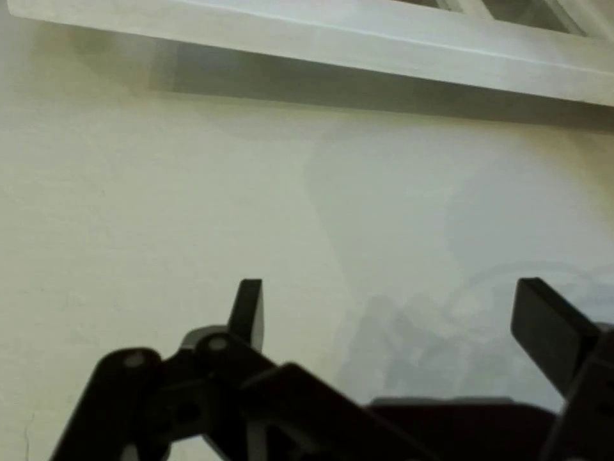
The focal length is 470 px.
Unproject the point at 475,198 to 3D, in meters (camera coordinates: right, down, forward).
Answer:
(0.125, -0.023, 0.348)

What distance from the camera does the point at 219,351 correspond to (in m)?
0.111

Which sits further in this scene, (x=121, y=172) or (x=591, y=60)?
(x=591, y=60)

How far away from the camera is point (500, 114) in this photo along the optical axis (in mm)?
419

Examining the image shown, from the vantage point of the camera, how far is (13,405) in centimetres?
21.3

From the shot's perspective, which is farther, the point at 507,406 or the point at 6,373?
the point at 6,373

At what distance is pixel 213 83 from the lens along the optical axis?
383 mm

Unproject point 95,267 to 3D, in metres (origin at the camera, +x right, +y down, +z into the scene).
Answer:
(-0.119, 0.021, 0.264)

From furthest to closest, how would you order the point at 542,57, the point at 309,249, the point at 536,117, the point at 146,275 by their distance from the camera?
the point at 536,117 → the point at 542,57 → the point at 309,249 → the point at 146,275

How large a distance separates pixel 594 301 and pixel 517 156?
133 mm

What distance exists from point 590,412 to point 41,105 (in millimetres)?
371

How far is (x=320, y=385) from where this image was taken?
0.092 metres

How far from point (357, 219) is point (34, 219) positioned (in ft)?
0.654

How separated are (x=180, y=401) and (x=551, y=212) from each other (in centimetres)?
32.6

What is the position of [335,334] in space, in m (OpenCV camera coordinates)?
(0.016, 0.058, 0.261)

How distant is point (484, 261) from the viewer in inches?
12.31

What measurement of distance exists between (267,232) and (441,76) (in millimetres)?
160

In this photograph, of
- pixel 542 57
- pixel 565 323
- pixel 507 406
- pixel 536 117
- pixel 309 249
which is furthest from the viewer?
pixel 536 117

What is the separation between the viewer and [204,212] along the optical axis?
30.0 centimetres

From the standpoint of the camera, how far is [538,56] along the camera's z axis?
32.7cm

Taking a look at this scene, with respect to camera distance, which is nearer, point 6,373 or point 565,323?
point 565,323

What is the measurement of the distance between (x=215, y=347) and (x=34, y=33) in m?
0.393

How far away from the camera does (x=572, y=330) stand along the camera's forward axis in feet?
0.417
